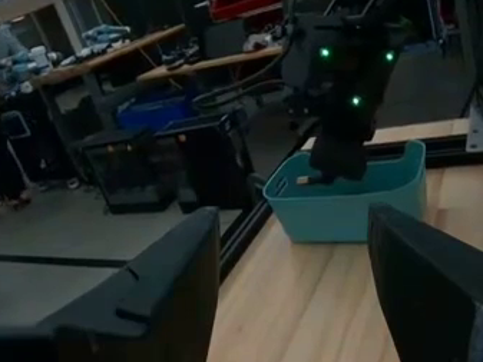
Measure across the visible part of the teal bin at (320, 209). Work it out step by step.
Actual size ≈ 19.0 cm
Opposite edges: (269, 203), (425, 187)
Size in the image = sqrt((425 - 269)^2 + (203 - 187)^2) = 157 px
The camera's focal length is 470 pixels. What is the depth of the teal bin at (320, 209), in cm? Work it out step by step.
Depth = focal length * actual size / size in the image = 470 * 19.0 / 157 = 56.9 cm
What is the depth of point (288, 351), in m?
0.459
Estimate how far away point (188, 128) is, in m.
2.612
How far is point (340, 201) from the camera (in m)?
0.554
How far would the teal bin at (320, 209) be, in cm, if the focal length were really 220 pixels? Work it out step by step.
Depth = focal length * actual size / size in the image = 220 * 19.0 / 157 = 26.6 cm
